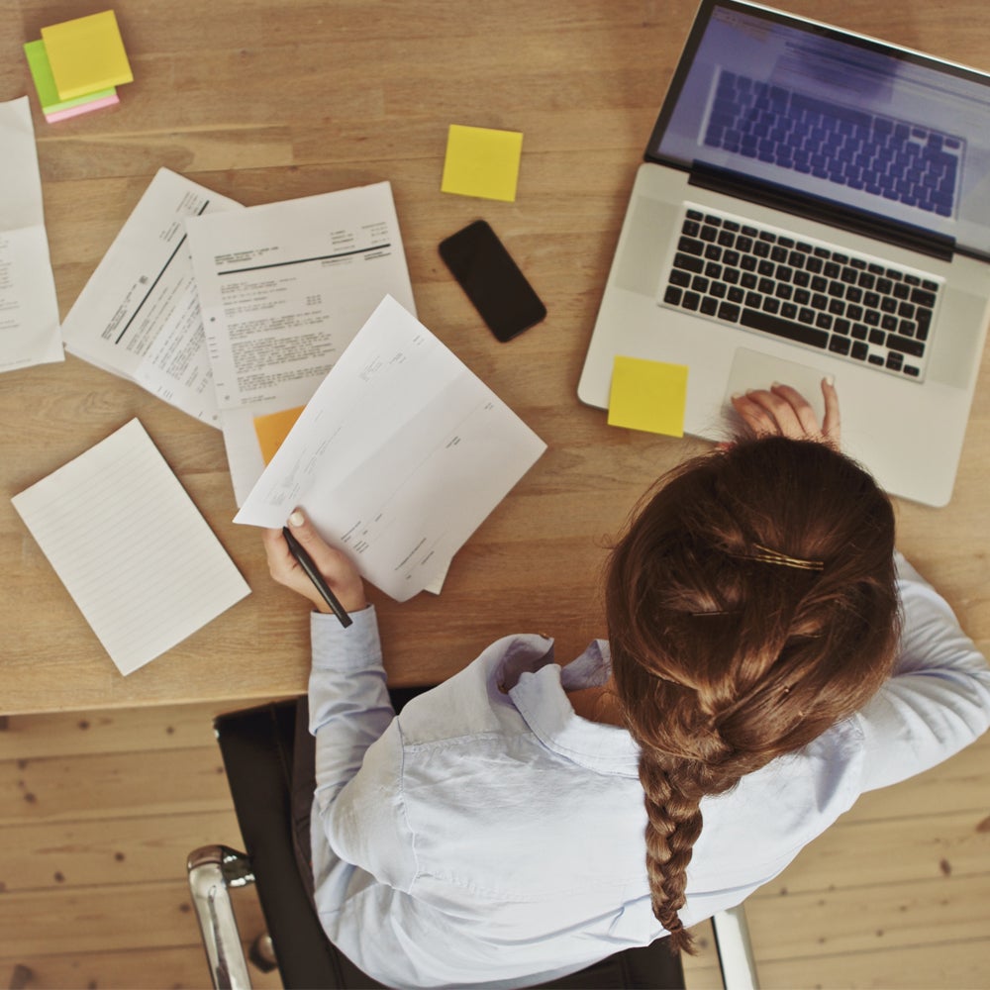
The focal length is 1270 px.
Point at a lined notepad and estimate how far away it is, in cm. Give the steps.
Pixel: (131, 546)
Edges: (75, 459), (186, 636)
Size in pixels = sqrt((186 - 75)^2 + (636 - 459)^2) = 209 px
Actual size: about 20.3 cm
Depth = focal length * actual size / size in pixels = 1270 * 20.3 / 209 = 123.4 cm
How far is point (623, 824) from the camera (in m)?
1.046
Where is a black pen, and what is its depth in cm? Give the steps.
Pixel: (316, 577)
Edges: (282, 527), (348, 625)
Size in pixels = sqrt((348 - 282)^2 + (625 - 527)^2) = 118 px
Actual size: about 11.1 cm
Depth = focal length * actual size / size in pixels = 1270 * 11.1 / 118 = 119.5 cm
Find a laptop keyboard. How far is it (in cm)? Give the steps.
Pixel: (802, 292)
Edges: (675, 252), (929, 332)
Size in pixels = sqrt((929 - 675)^2 + (332 - 252)^2) = 266 px
Actual size: about 26.7 cm
Depth = focal length * actual size / size in pixels = 1270 * 26.7 / 266 = 127.5 cm
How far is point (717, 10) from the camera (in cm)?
117.5
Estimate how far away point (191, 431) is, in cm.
126.3
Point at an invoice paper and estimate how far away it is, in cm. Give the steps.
Pixel: (395, 454)
Edges: (330, 541), (466, 368)
Size in pixels = sqrt((466 - 330)^2 + (541 - 368)^2) = 220 px
Actual size: about 21.0 cm
Depth = focal length * actual size / size in pixels = 1270 * 21.0 / 220 = 121.2 cm
